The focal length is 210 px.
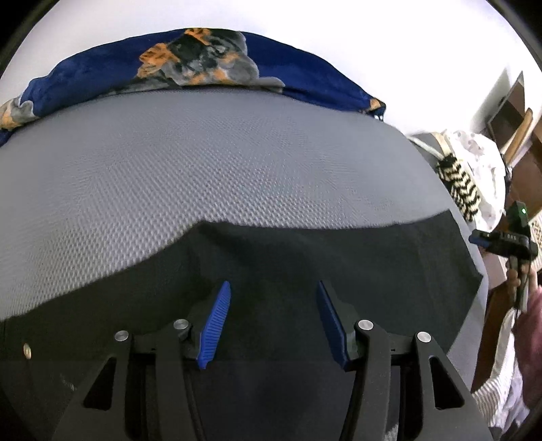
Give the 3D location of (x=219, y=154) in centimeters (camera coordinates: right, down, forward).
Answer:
(-6.2, -8.7, 22.7)

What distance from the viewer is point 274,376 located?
0.114 meters

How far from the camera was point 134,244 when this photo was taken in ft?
0.467

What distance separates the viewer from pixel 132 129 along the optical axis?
0.211 meters

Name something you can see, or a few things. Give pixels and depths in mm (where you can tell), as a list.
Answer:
- grey bed (236, 152): 237 mm
- blue blanket (101, 74)

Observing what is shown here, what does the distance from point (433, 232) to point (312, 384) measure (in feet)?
1.052

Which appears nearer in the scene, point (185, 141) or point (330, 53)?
point (185, 141)

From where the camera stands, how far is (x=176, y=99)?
0.272 m

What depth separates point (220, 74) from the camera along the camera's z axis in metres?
0.292

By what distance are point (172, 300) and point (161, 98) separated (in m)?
0.328

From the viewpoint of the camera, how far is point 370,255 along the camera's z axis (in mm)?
203

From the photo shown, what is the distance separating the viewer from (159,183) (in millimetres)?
180

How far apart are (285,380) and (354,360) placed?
7.8cm

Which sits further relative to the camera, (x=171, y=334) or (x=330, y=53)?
(x=330, y=53)

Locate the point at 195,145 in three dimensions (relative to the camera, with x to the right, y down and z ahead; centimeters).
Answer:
(-9.3, -10.2, 22.5)

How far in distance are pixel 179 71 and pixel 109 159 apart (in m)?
0.217

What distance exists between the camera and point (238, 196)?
0.655 feet

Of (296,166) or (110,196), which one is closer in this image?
(110,196)
